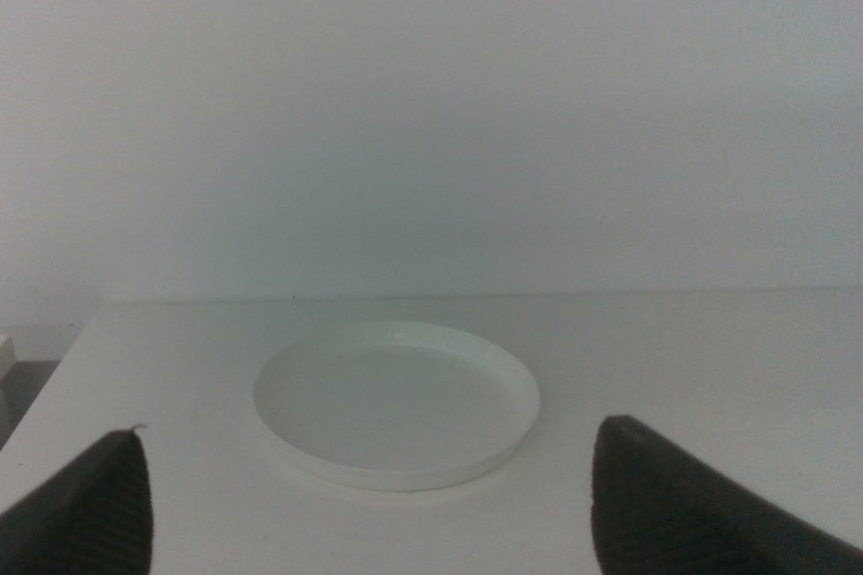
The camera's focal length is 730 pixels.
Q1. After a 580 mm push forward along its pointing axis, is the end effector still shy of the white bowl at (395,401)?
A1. no

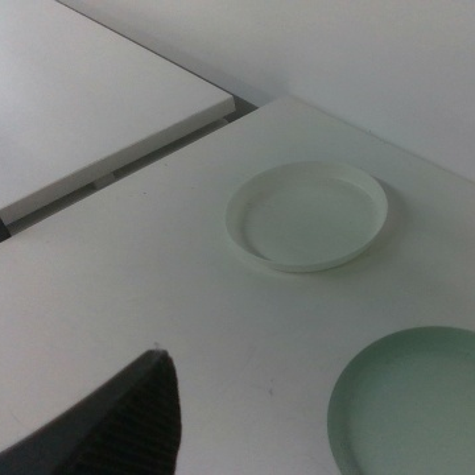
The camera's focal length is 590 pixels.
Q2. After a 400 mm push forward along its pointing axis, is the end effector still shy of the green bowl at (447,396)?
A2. no

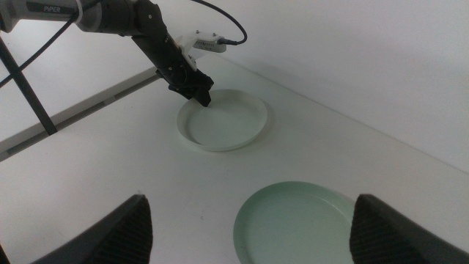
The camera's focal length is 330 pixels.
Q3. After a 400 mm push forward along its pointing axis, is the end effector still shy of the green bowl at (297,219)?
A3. no

